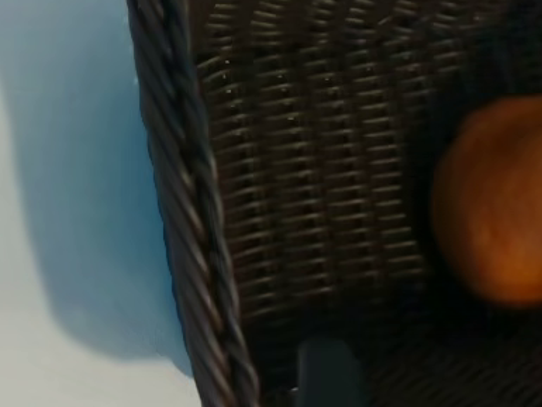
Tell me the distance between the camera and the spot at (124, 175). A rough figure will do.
215 mm
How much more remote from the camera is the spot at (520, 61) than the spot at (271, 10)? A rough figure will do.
61 mm
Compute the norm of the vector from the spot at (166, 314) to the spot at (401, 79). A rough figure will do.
109 mm
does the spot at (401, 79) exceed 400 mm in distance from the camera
no
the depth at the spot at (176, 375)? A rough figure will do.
224 mm
